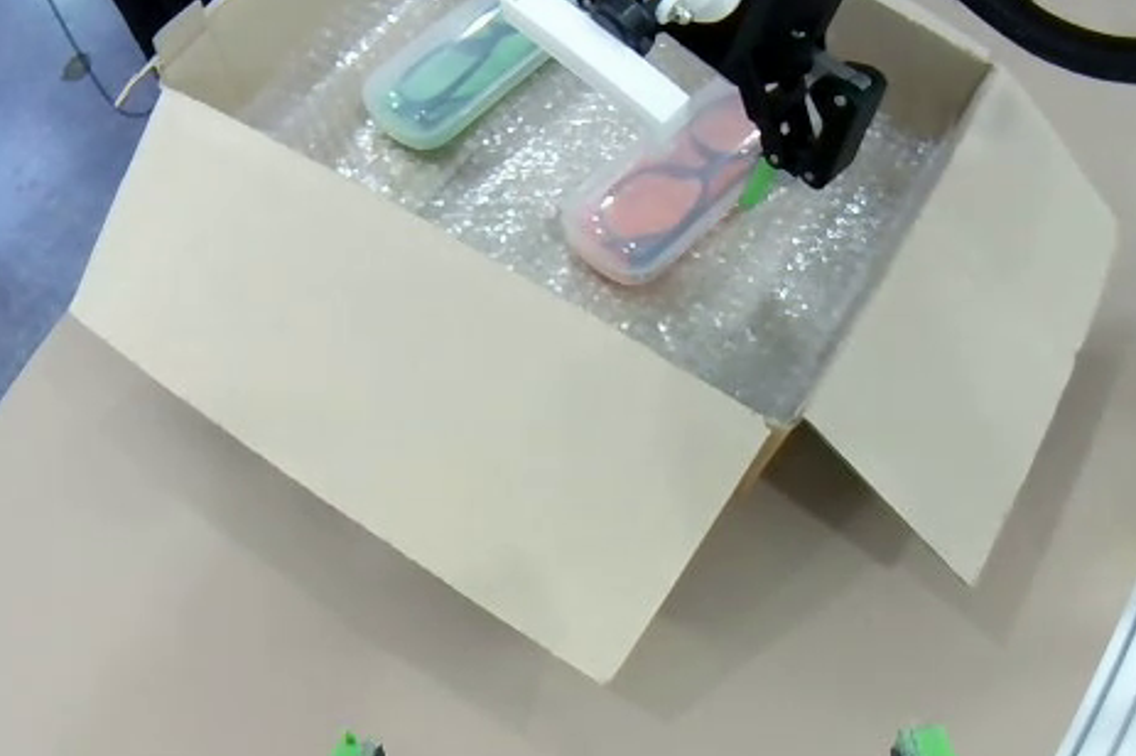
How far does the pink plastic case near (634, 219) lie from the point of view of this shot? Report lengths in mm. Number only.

448

